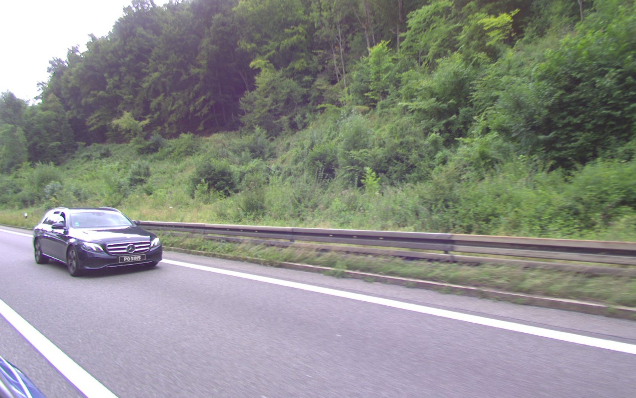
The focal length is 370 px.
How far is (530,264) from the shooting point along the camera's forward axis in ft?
18.8

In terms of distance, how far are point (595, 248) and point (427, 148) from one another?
1823 centimetres

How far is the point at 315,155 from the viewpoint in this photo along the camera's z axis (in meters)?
31.7

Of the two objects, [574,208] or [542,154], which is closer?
[574,208]

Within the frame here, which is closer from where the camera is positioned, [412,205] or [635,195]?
[635,195]

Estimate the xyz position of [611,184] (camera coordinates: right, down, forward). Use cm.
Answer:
(698, -33, 885)

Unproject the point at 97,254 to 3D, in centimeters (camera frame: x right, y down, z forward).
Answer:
(-558, 138, 924)

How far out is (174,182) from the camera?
169 feet

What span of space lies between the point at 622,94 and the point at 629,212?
796cm

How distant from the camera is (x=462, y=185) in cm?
1208

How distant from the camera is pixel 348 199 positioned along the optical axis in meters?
17.4

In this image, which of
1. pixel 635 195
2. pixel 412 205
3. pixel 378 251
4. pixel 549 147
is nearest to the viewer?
pixel 378 251

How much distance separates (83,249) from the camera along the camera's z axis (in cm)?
910

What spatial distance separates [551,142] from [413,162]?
8.90 meters

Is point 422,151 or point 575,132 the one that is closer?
point 575,132

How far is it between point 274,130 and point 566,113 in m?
63.5

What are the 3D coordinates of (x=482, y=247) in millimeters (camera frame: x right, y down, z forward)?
(2782, 797, 6269)

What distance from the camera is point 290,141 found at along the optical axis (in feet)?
182

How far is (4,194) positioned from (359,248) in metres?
85.0

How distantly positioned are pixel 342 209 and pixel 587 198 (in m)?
9.47

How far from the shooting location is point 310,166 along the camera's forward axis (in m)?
33.4

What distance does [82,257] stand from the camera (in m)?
9.04

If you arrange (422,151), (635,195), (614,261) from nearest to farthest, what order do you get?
1. (614,261)
2. (635,195)
3. (422,151)
